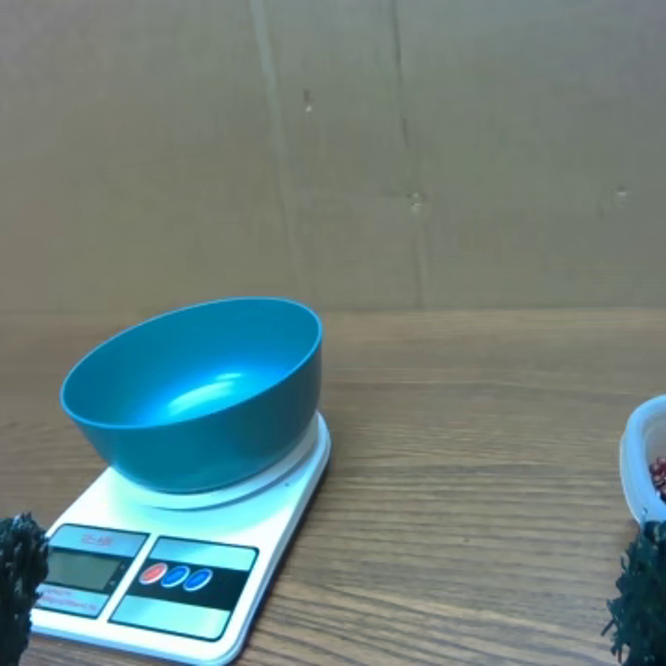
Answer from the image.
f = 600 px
which way to nudge the arm for the white scale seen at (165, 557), left or right
Answer:
Should be left.
Up or down in the image to point at the white scale?
Answer:
That's a move down.
In the direction the gripper is pointing, how far off is the blue bowl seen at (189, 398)?
Answer:
About 321 mm along the axis.
What's the left-right separation from the fingertips to the blue bowl?
Answer:
Looks like 116 mm to the left.
What's the forward offset of the white scale from the fingertips along the tool axis?
Answer:
Around 183 mm forward.
